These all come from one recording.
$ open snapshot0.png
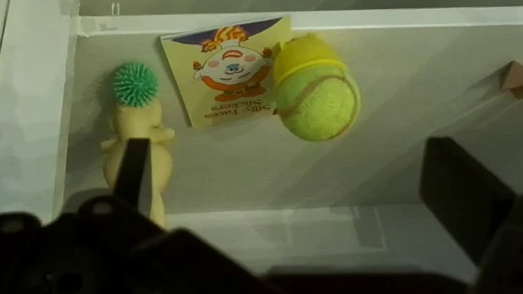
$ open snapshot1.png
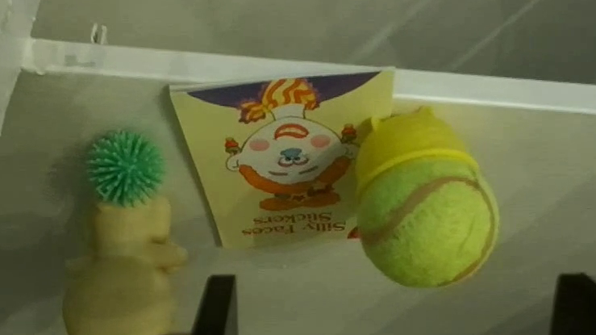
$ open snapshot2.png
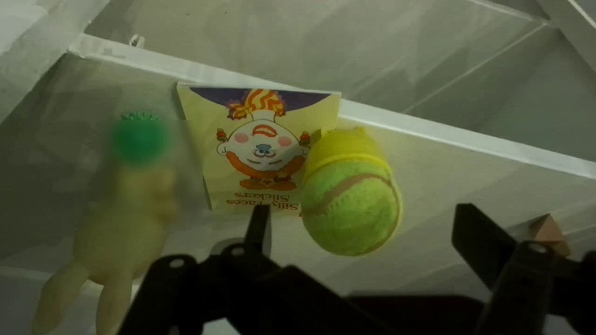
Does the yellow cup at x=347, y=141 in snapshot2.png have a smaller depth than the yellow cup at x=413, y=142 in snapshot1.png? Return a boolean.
True

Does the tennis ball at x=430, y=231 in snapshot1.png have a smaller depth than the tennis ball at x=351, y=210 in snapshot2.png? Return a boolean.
False

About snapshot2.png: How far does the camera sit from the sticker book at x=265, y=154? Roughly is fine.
About 10 inches

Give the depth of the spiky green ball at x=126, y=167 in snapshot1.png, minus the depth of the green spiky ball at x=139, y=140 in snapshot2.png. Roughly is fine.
2 inches

